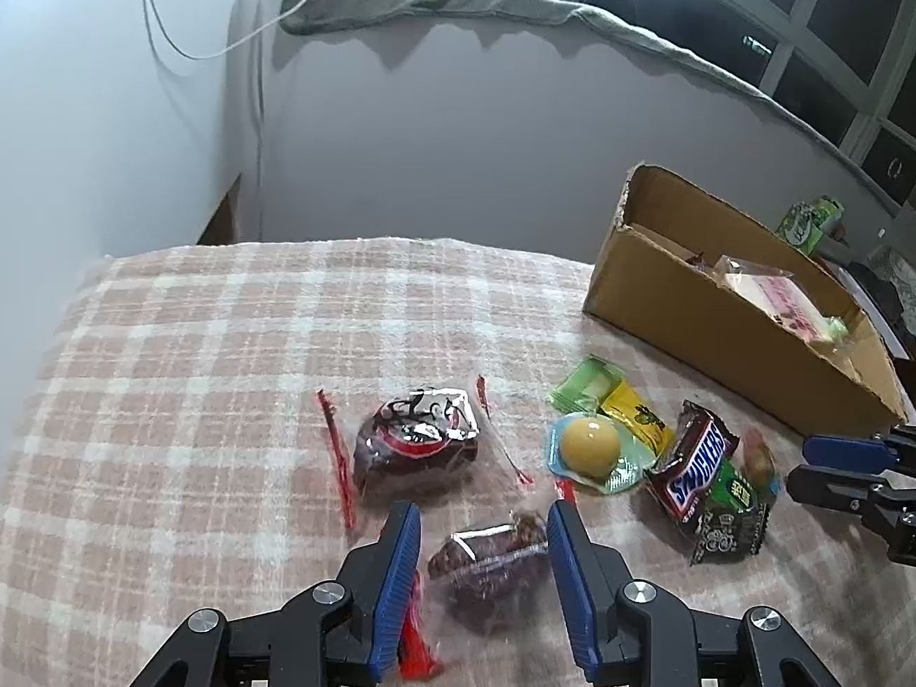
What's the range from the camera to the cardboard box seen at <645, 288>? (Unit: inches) 8.8 in
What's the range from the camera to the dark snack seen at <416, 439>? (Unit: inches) 5.8 in
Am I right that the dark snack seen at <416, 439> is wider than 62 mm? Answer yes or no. no
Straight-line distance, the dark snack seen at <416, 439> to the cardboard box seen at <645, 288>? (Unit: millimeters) 157 mm
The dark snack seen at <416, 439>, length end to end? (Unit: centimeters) 4.6 cm
